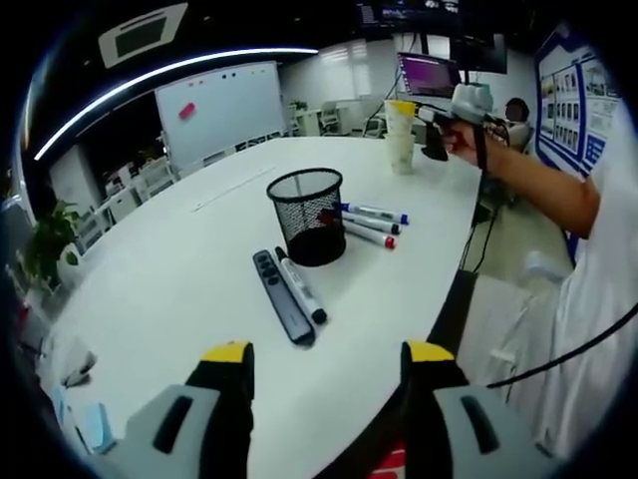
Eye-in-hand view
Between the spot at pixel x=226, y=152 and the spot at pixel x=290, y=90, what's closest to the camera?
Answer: The spot at pixel x=226, y=152.
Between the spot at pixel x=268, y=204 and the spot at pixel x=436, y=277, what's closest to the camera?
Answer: The spot at pixel x=436, y=277.
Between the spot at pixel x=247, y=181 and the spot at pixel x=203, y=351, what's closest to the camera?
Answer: The spot at pixel x=203, y=351.
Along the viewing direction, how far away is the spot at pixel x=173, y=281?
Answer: 27.8 cm.
